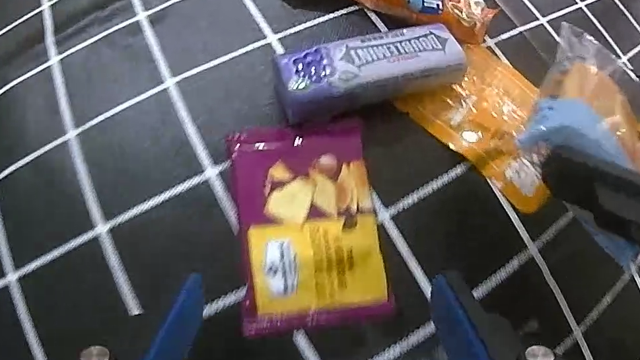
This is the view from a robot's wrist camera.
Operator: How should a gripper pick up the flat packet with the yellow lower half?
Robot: Pinch it gently by its edges so the contents don't get crushed.
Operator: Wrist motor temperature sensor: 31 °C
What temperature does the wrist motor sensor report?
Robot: 31 °C
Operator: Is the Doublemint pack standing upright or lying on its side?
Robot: It is lying on its side.
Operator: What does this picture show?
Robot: Several packaged items, including a purple Doublemint pack and a purple-and-yellow packet, lie on a black surface with a grid of white lines, with gripper fingers at the bottom edge.
Operator: Let me know whether the lilac gum pack at [367, 71] exceeds 40 millimetres in width. Write 1 for yes and 0 for no.
Robot: 0
